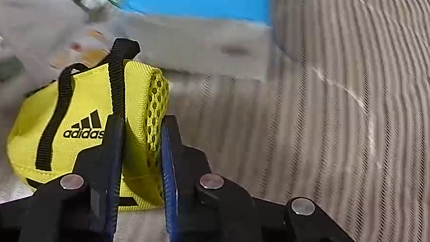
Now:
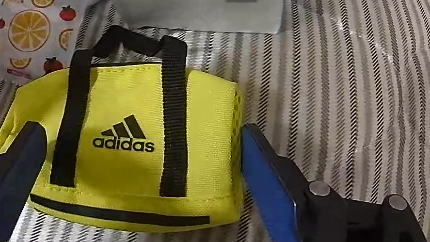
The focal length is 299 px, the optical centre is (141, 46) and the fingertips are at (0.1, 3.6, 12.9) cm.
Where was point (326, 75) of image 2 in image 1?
[301, 115]
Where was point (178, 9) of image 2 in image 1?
[187, 56]
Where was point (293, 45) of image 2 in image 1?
[277, 89]
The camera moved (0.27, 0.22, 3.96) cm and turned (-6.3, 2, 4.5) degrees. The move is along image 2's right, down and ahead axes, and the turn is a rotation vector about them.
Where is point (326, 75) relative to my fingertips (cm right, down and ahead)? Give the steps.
Same point in image 1: (301, 115)
Lens distortion: significant, but it mostly cancels in the depth
Without the rotation = (301, 115) rotated by (6.3, -2, -4.5) degrees = (289, 68)
Disparity in x = 289 − 326 = -37 px
Pixels from centre = 289 − 141 = 148 px
Depth = (focal length × move right − pixels from centre × move ahead) ÷ disparity = (299 × 0.27 − 148 × 3.96) ÷ (-37) = (80.73 − 586.08) ÷ (-37) = -505.35 ÷ (-37) = 13.7 cm
Right of the camera ≈ 9.9 cm
Down from the camera ≈ 1.6 cm
From the fingertips = (right, down, depth) − fingertips = (9.9, 1.6, 13.7) − (0.1, 3.6, 12.9) = (9.8, -2.0, 0.8) cm
Between the fingers? no
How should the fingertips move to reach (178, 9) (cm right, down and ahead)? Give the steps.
Same point in image 1: (187, 56)
Lens distortion: small
Without the rotation = (187, 56) rotated by (6.3, -2, -4.5) degrees = (176, 20)
Disparity in y = 20 − 9 = 11 px
Pixels from centre = 20 − 46 = -26 px
Depth = (focal length × move down − pixels from centre × move ahead) ÷ disparity = (299 × 0.22 − (-26) × 3.96) ÷ 11 = (65.78 − (-102.96)) ÷ 11 = 168.74 ÷ 11 = 15.3 cm
Right of the camera = (x − centre x) × depth ÷ focal length = (178 − 141) × 15.3 ÷ 299 = 1.9 cm
Down from the camera = (y − centre y) × depth ÷ focal length = (9 − 46) × 15.3 ÷ 299 = -1.9 cm
From the fingertips = (right, down, depth) − fingertips = (1.9, -1.9, 15.3) − (0.1, 3.6, 12.9) = (1.8, -5.5, 2.4) cm
Between the fingers? no
